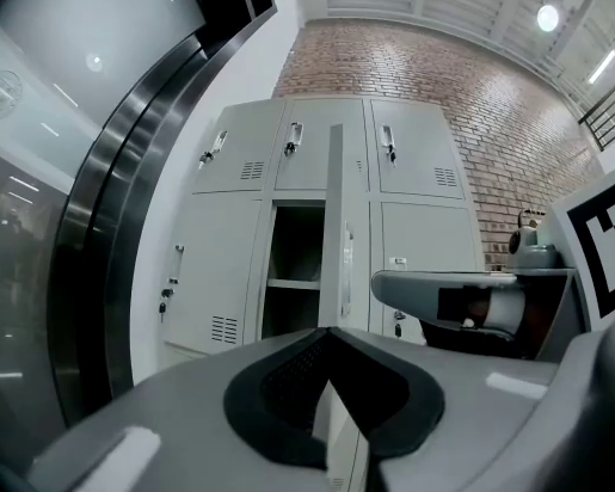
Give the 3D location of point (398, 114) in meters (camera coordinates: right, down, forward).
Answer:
(0.313, -0.473, 0.506)

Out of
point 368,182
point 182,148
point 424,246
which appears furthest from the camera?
point 182,148

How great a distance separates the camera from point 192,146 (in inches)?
21.77

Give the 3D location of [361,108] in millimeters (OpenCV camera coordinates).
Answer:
(183, -496, 532)

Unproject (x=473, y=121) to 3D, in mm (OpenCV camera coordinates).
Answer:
(1329, -1033, 933)

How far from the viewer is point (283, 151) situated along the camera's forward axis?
521 millimetres

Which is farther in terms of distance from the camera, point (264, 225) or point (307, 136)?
point (307, 136)

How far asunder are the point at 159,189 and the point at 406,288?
25.33 inches

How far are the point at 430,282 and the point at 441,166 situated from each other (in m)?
0.549

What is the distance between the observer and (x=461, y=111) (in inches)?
38.12

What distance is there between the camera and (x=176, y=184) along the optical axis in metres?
0.511

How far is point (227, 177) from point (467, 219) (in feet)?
2.357

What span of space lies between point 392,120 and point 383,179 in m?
0.268

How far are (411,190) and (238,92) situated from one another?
985 millimetres

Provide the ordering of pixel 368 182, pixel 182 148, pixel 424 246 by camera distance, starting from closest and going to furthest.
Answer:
pixel 424 246 < pixel 368 182 < pixel 182 148

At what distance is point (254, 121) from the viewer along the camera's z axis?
0.580 meters

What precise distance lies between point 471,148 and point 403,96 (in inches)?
26.43

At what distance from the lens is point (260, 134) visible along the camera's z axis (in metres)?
0.555

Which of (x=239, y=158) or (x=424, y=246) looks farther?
(x=239, y=158)

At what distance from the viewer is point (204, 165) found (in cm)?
55.4

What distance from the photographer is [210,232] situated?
1.573ft

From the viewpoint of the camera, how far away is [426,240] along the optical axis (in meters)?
0.393

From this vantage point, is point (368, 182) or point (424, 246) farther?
point (368, 182)
